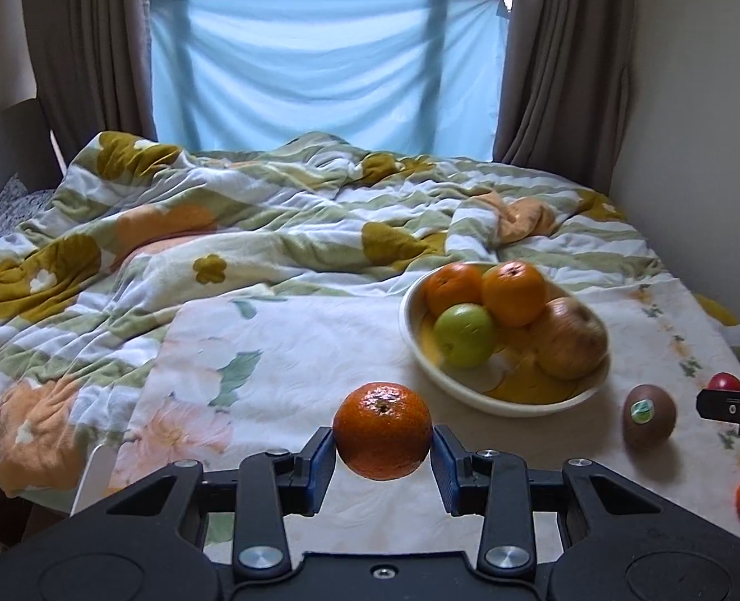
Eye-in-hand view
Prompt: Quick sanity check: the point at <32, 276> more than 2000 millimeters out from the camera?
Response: no

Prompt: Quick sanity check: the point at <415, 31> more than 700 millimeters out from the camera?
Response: yes

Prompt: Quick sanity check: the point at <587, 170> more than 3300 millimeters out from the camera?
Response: no

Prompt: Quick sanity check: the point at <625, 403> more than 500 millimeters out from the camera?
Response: no

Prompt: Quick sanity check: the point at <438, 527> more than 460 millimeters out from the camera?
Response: no

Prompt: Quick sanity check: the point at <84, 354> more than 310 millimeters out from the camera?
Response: yes

